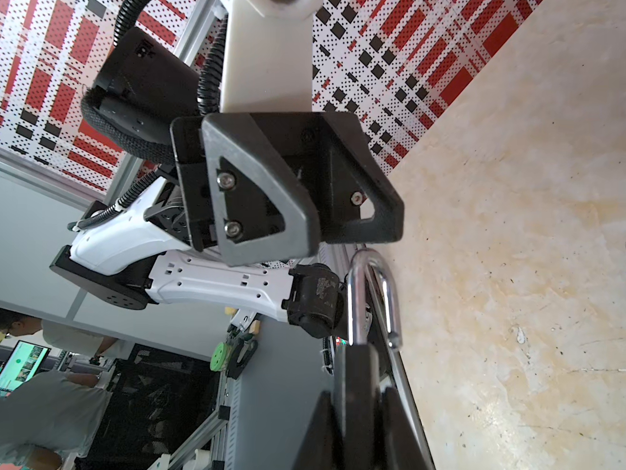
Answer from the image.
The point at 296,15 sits 139 mm from the camera.
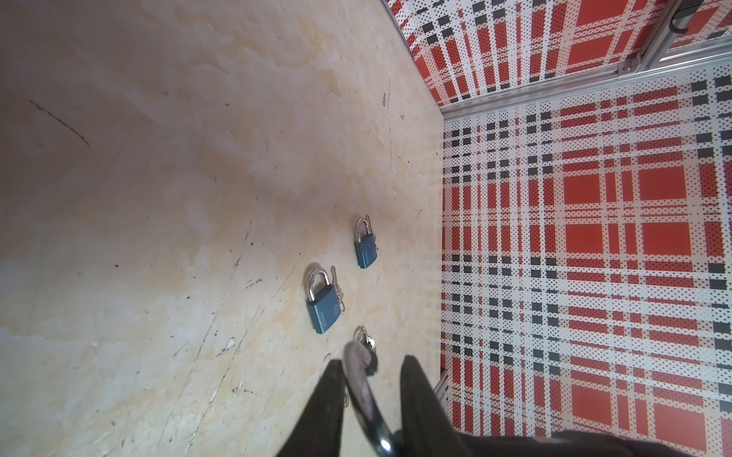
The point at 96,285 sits 137 mm from the camera.
